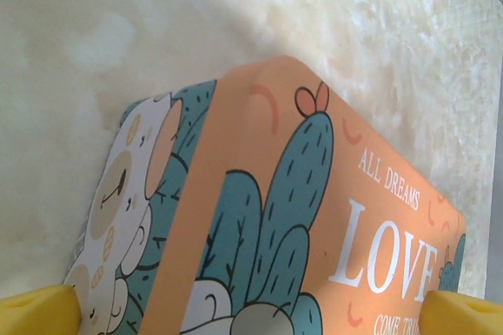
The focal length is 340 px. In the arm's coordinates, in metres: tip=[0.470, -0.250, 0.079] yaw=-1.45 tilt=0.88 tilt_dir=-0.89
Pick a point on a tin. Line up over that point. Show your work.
Tin: pixel (321, 222)
Where the gripper would land: (250, 306)
Gap right in the image ≈ 0.011 m
Gap up in the image ≈ 0.024 m
Image right, in the arm's axes = (cos(yaw), sin(yaw)) = (cos(-1.45), sin(-1.45)) = (0.121, -0.993)
Image up, in the arm's axes = (-sin(yaw), cos(yaw)) = (0.993, 0.121)
Move = gap right × image right + gap up × image up = 0.011 × (0.121, -0.993) + 0.024 × (0.993, 0.121) = (0.025, -0.008) m
Target = tip + move = (0.470, -0.250) + (0.025, -0.008) = (0.495, -0.258) m
Length of the move = √(0.025² + (-0.008)²) = 0.026 m
Lined up already (within 0.02 m)? 0.026 ≥ 0.02, so no
